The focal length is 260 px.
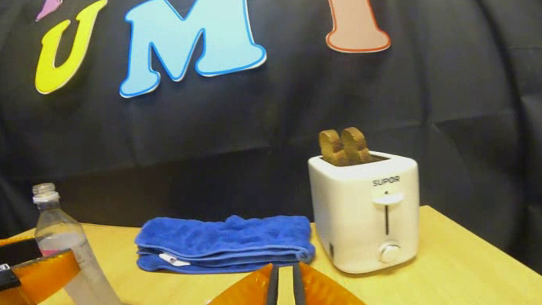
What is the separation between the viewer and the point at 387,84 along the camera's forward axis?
49.5cm

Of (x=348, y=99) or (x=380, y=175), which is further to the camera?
(x=348, y=99)

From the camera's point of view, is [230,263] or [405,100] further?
[405,100]

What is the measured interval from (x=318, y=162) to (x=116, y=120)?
462mm

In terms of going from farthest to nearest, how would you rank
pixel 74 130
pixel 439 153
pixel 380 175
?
pixel 74 130 → pixel 439 153 → pixel 380 175

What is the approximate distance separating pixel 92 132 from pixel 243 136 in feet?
1.295

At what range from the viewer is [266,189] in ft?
1.671

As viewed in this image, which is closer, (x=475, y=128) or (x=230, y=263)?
(x=230, y=263)

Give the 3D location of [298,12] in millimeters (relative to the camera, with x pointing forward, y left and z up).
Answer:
(482, -58, 355)

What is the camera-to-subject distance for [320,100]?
0.499 m

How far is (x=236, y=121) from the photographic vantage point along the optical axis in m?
0.495

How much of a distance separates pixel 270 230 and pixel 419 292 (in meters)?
0.278

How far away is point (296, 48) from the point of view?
1.594ft

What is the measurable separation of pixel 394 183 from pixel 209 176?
36.3cm

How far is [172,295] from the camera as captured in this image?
0.269m

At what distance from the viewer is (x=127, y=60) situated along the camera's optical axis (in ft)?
1.618

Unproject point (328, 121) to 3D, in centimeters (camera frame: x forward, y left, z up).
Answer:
(50.3, -11.7, 7.2)

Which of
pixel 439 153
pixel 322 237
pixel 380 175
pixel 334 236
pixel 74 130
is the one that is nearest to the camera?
pixel 380 175

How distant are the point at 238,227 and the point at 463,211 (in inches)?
19.61

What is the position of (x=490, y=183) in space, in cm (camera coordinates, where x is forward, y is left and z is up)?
(38.7, -47.4, -7.5)

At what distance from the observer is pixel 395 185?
267 millimetres

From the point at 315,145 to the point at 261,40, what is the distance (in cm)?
27.6

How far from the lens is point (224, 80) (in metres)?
0.486
